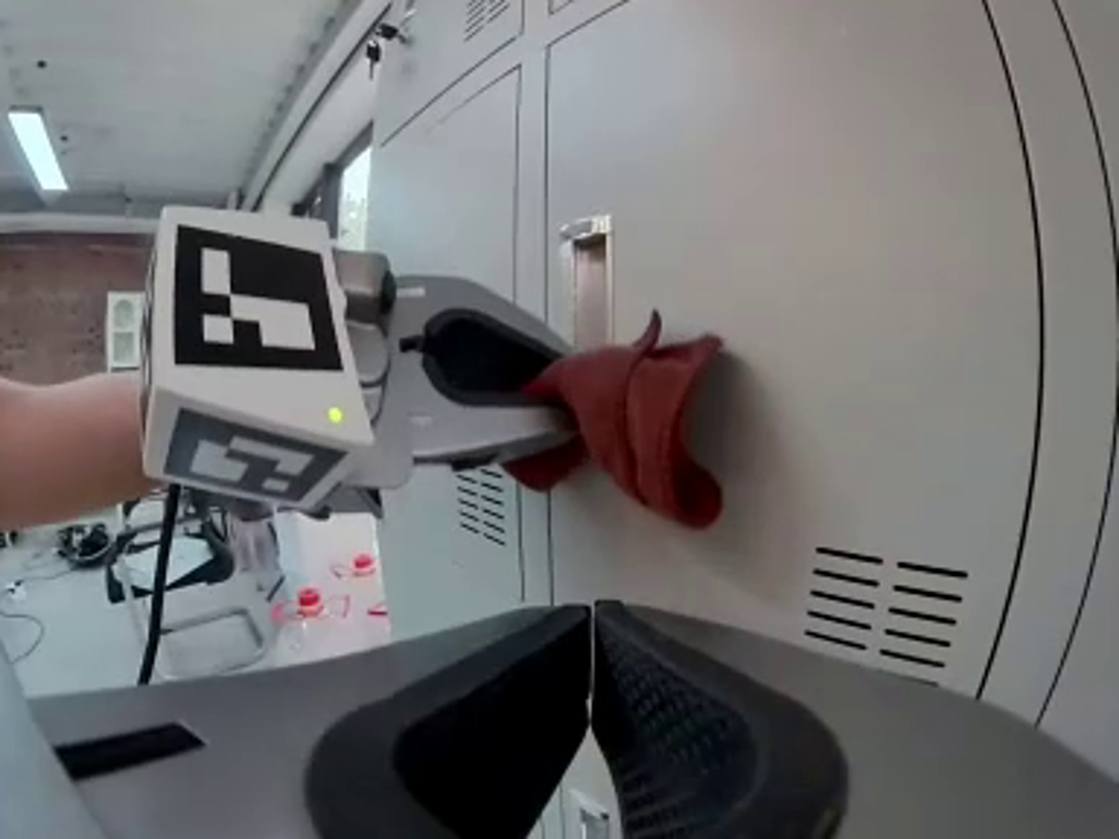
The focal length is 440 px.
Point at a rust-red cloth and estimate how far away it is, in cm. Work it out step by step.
Location: (627, 397)
Endpoints: (615, 478), (654, 314)
Size in the image = √((654 − 615)² + (478 − 314)²) = 169 px
Actual size ≈ 7.6 cm
Depth = focal length × actual size / size in the image = 440 × 7.6 / 169 = 19.8 cm
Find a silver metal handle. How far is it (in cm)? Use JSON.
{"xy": [587, 237], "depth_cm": 25.8}
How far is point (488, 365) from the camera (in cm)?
23.3
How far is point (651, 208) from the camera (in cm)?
22.9
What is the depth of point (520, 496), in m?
0.314
